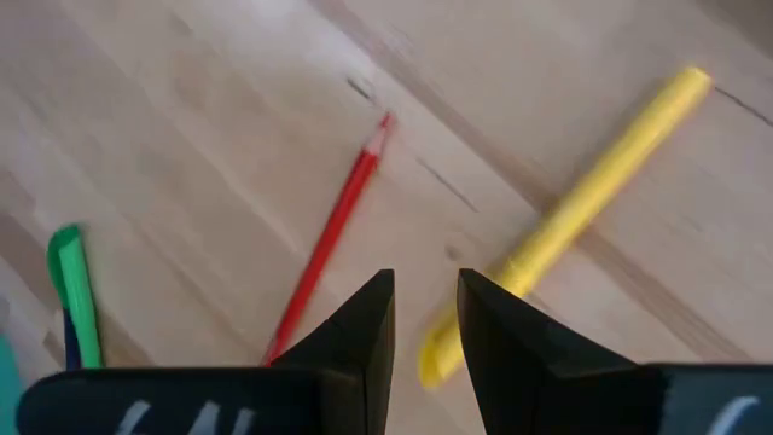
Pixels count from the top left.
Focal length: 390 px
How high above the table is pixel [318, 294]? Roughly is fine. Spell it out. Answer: Zero millimetres
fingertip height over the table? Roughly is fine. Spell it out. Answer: Forty-three millimetres
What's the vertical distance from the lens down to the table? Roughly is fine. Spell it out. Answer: One hundred forty-two millimetres
